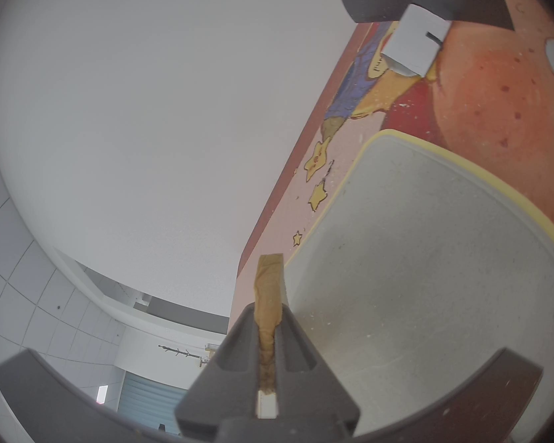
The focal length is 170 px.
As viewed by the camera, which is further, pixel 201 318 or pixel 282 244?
pixel 201 318

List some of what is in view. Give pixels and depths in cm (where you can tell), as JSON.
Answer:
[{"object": "bread", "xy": [269, 287], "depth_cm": 7.6}, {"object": "board", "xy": [427, 259]}]

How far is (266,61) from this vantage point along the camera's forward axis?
24.8cm

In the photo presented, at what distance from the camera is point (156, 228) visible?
0.565m

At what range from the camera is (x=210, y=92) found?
0.933 ft

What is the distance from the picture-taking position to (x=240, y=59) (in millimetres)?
244

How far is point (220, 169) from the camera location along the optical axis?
40.9 cm

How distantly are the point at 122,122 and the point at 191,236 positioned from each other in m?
0.430

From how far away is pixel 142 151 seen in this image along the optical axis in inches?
14.28

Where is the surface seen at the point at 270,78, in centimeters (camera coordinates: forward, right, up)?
(27.1, -1.0, 27.8)

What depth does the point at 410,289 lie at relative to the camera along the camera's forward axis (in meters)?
0.065

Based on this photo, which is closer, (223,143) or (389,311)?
(389,311)

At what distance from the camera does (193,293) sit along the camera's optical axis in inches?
37.74

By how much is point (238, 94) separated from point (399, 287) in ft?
1.276

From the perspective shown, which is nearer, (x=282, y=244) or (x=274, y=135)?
(x=282, y=244)

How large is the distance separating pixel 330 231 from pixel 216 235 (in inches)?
19.70

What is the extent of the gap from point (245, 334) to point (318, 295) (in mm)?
83

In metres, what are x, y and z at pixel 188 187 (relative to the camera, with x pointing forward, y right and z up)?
(0.443, -0.248, 0.097)
